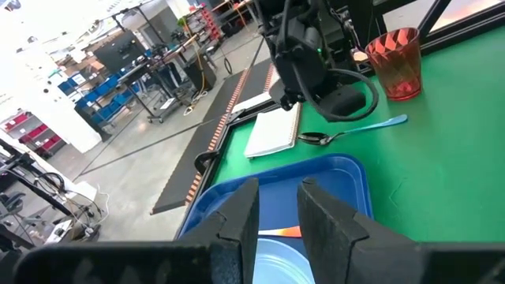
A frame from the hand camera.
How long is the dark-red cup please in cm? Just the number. 14.2
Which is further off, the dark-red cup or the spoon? spoon
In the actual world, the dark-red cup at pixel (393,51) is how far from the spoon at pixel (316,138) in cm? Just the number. 21.7
